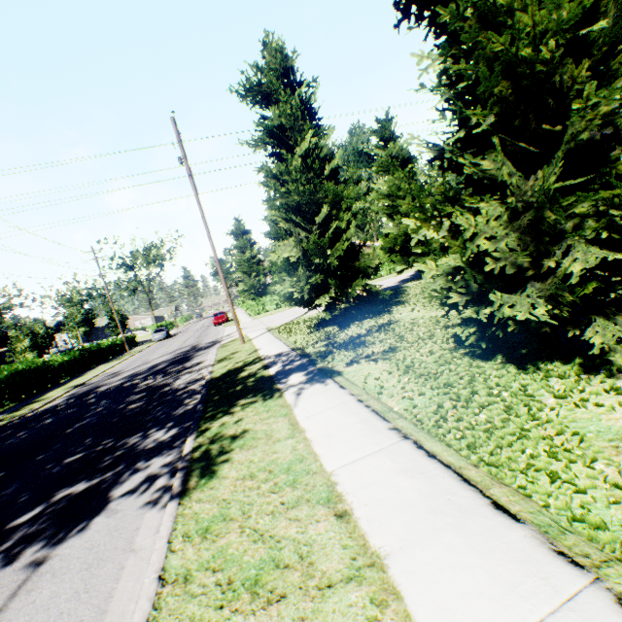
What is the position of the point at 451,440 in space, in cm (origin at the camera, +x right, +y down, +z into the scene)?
(175, 162, 388)

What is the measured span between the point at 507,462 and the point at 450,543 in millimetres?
1240

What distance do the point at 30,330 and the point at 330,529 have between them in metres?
37.6

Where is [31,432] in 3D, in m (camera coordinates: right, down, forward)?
(-9.74, 4.25, 10.84)

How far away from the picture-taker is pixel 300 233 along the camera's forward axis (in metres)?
13.4

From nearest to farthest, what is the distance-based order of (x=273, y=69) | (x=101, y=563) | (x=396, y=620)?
(x=396, y=620) < (x=101, y=563) < (x=273, y=69)

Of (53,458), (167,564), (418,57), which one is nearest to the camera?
(167,564)

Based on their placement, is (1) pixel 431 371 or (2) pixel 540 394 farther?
(1) pixel 431 371

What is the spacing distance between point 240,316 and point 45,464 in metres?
36.0

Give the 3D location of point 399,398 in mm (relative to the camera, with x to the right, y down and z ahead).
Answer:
(1580, 1563, 5527)

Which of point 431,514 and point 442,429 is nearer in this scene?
point 431,514

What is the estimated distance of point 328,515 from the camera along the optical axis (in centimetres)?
320

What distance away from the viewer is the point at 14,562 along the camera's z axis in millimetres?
4094

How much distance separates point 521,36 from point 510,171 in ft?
4.93

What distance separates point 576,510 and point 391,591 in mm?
1719

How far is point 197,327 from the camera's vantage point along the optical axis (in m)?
49.2

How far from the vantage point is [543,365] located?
5152 mm

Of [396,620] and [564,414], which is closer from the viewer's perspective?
[396,620]

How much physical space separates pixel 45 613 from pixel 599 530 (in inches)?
203

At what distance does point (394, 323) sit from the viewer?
1170 cm

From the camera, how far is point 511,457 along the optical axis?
3350 mm

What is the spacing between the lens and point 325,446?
14.8 ft

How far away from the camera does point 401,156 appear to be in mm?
22375
